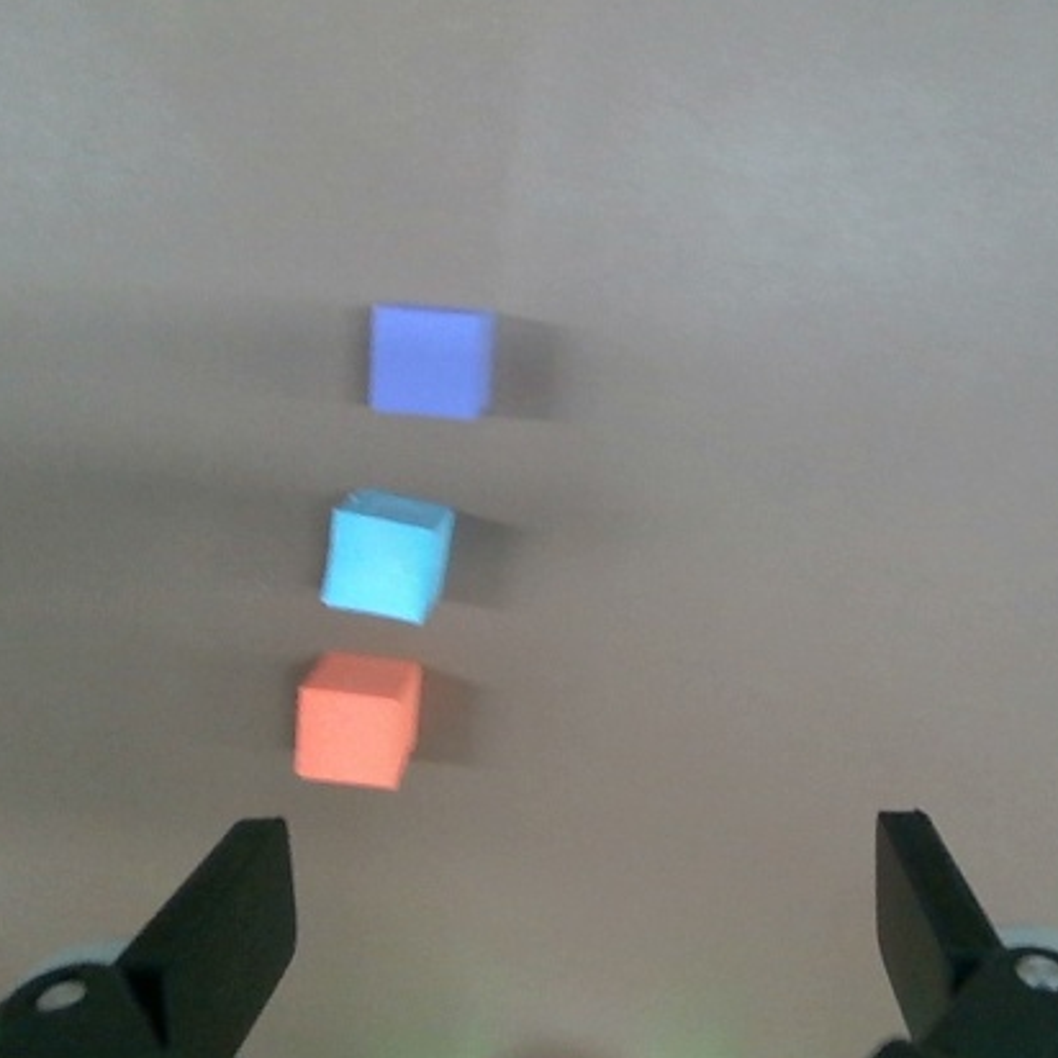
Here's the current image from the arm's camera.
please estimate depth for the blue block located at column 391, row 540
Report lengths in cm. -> about 59.2 centimetres
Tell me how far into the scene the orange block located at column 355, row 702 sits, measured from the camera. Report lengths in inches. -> about 24.3 inches
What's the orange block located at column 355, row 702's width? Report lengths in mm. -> about 73 millimetres
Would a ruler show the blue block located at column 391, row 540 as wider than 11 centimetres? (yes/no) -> no
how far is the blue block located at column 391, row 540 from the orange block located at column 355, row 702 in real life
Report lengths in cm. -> about 10.9 centimetres
